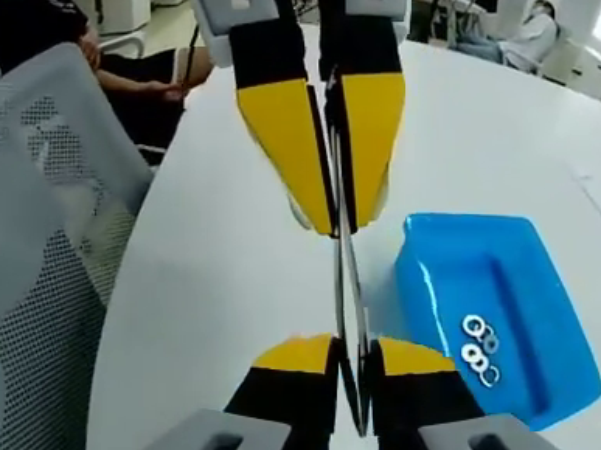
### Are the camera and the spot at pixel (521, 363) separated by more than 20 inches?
no

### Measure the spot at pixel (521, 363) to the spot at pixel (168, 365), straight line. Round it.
10 inches

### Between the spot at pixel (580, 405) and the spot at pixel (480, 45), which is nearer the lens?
the spot at pixel (580, 405)

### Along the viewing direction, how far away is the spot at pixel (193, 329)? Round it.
8 inches

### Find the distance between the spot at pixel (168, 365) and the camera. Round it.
8 inches

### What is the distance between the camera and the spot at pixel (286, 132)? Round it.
4 inches

